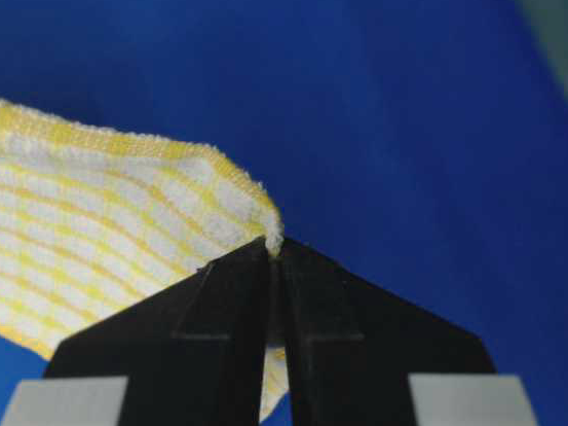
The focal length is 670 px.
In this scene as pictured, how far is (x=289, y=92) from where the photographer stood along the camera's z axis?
0.965ft

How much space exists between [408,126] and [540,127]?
0.058 metres

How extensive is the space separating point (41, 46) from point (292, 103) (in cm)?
11.4

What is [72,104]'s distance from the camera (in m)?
0.289

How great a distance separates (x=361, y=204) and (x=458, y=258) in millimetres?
46

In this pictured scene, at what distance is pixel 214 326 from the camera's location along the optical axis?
8.6 cm

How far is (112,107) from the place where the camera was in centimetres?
28.9

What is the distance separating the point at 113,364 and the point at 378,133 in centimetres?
22.8

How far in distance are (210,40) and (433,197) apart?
0.120 metres

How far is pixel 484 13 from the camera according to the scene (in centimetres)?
30.8

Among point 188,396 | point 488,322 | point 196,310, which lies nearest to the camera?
point 188,396

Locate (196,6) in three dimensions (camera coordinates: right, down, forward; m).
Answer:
(-0.040, -0.093, 0.305)

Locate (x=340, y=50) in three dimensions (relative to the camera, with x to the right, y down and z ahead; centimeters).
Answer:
(2.5, -7.2, 30.1)

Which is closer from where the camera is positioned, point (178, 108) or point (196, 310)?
point (196, 310)

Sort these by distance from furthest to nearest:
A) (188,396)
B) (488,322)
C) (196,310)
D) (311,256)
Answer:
(488,322)
(311,256)
(196,310)
(188,396)

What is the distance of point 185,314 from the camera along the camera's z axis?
0.092 m

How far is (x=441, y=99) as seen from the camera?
0.970 feet

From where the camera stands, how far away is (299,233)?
0.903ft

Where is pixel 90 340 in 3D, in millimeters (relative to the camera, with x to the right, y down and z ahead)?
(-24, 16, 82)

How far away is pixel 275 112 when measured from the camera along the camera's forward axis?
0.955 ft

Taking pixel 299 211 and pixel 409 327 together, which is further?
pixel 299 211
